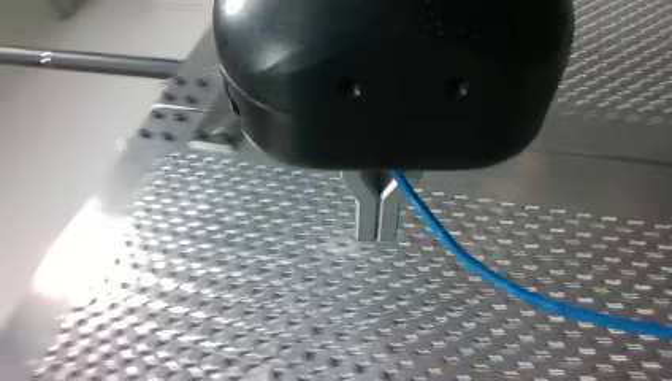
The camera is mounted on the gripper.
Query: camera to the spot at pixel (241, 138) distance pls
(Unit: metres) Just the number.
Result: 0.52
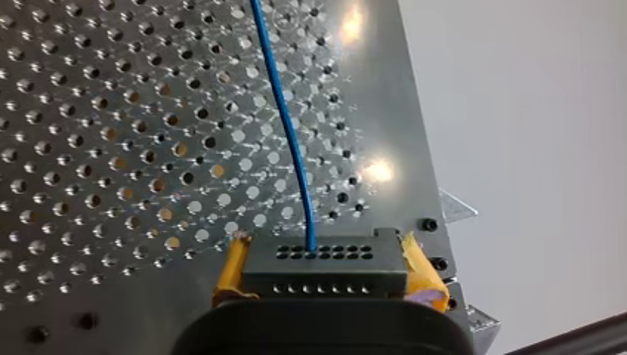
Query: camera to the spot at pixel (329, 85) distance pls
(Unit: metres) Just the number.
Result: 0.31
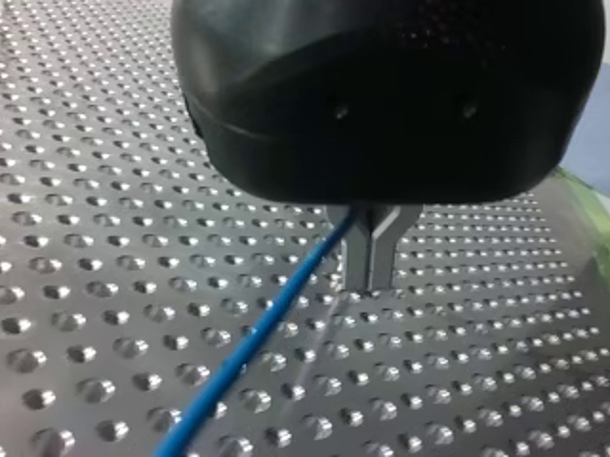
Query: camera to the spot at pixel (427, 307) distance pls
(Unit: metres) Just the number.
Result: 0.26
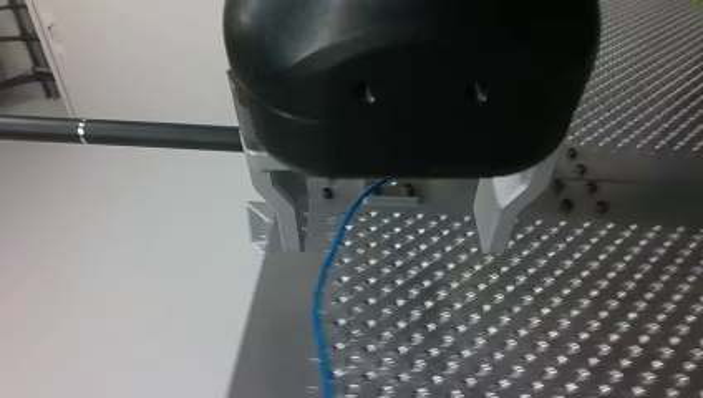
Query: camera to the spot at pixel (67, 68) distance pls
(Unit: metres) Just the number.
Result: 1.70
